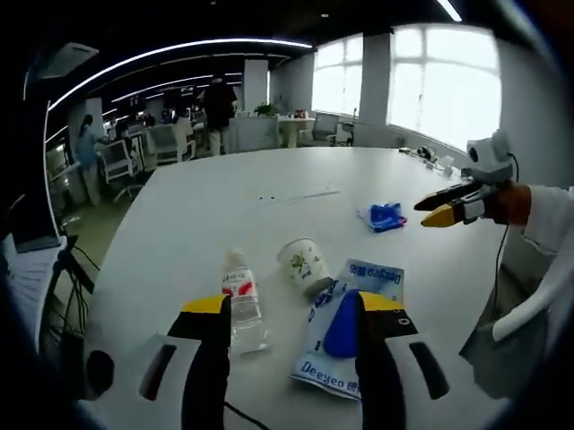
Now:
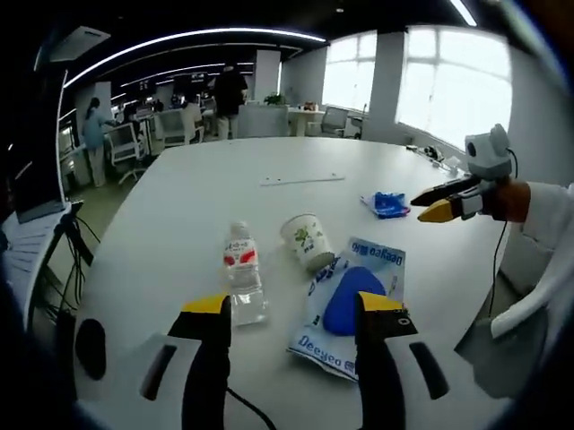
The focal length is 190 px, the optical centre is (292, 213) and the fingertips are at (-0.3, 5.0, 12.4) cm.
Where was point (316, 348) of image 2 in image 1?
[319, 373]
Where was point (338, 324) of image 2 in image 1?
[339, 347]
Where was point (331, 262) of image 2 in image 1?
[329, 286]
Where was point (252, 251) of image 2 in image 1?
[249, 282]
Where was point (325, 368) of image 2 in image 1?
[328, 391]
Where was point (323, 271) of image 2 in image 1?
[321, 296]
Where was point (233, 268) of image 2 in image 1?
[232, 300]
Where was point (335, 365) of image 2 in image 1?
[338, 387]
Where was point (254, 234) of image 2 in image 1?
[250, 262]
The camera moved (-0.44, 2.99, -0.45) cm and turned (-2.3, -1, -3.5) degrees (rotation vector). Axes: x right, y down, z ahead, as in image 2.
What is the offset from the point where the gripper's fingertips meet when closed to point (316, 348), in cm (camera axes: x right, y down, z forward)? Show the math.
Match in image 1: (319, 373)
Lens distortion: too large to triangulate
Depth ≈ 17.1 cm
Right of the camera ≈ 2.7 cm
Down from the camera ≈ 15.1 cm
From the fingertips = (right, down, depth) − fingertips = (2.7, 15.1, 17.1) − (-0.3, 5.0, 12.4) = (3.0, 10.1, 4.7) cm
Would closing now pinch that exact spot? no
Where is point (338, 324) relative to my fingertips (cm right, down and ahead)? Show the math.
Match in image 1: (339, 347)
Lens distortion: too large to triangulate
Depth ≈ 20.0 cm
Right of the camera ≈ 5.7 cm
Down from the camera ≈ 13.7 cm
From the fingertips = (right, down, depth) − fingertips = (5.7, 13.7, 20.0) − (-0.3, 5.0, 12.4) = (6.0, 8.7, 7.6) cm
Would closing now pinch that exact spot? no
